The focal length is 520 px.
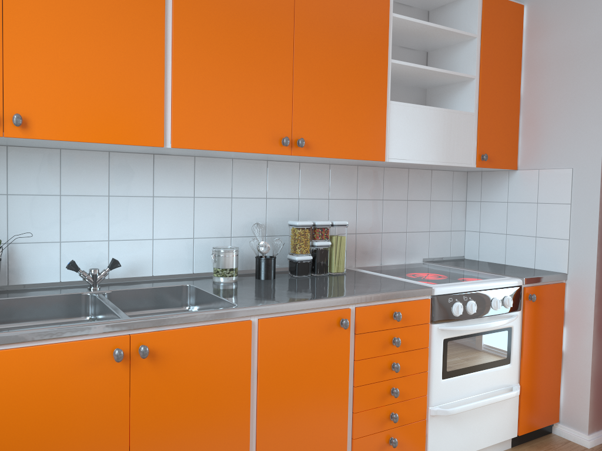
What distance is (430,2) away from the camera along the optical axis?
2.90 metres

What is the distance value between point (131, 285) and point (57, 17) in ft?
3.37

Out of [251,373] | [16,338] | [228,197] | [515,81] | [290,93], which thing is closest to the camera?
[16,338]

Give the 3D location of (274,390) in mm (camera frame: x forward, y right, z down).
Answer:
(1841, -39, 605)

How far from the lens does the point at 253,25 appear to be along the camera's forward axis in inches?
81.4

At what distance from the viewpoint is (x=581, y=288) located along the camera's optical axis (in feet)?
8.75

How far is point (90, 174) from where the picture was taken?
83.6 inches

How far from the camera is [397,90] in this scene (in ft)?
9.68

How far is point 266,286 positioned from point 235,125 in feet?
2.19

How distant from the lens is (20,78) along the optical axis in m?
1.66

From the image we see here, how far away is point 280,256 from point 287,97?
2.69ft

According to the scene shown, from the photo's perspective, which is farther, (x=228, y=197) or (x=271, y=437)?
(x=228, y=197)

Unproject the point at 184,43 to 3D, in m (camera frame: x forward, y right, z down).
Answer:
(1.93, -0.37, -0.65)

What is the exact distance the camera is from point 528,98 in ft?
9.55

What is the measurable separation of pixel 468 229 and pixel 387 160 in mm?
1087

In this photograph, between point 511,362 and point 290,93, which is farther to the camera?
point 511,362

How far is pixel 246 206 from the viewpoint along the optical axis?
249cm

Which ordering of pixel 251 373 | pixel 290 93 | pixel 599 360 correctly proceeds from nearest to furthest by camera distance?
pixel 251 373 < pixel 290 93 < pixel 599 360

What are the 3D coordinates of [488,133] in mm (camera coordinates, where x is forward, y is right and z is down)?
(2817, 1097, -469)

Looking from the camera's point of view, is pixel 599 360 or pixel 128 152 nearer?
pixel 128 152

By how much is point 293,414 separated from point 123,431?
0.61 m

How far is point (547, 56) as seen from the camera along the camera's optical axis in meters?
2.81

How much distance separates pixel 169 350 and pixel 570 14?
2.59 metres
